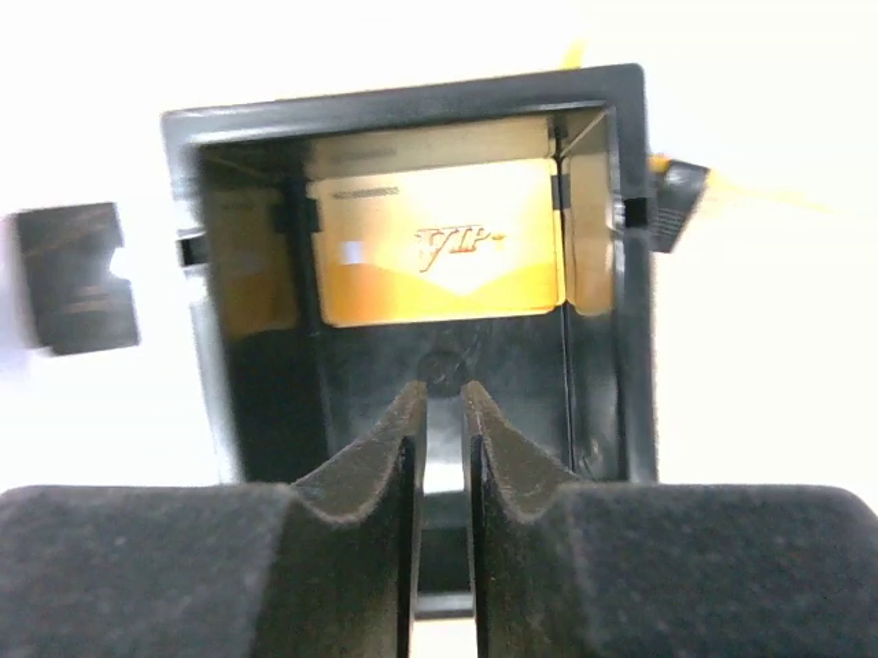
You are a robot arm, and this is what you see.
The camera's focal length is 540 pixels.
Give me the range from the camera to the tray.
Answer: 13.4 cm or so.
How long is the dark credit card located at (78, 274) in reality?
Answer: Around 5.9 cm, longest side.
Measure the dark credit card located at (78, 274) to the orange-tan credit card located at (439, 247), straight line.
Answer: It's about 14.8 cm.
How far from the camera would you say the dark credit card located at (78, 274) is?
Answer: 21.7 cm or so.
